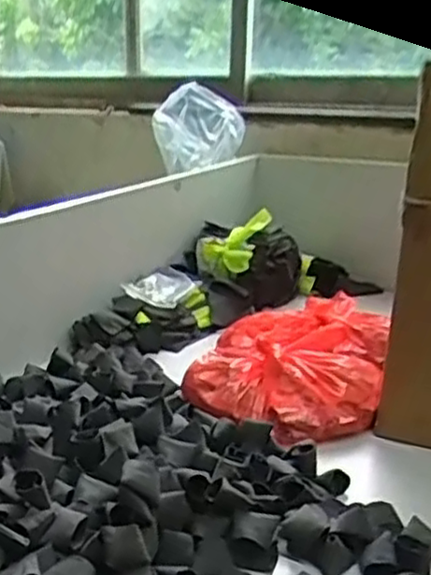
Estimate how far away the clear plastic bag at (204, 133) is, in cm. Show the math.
Edges: (156, 144), (242, 115)
Physical size ≈ 17.4 cm
Size in pixels = √((242 - 156)² + (144 - 115)²) = 91 px
Focal length ≈ 720 px
Depth = focal length × physical size / size in pixels = 720 × 17.4 / 91 = 137.7 cm
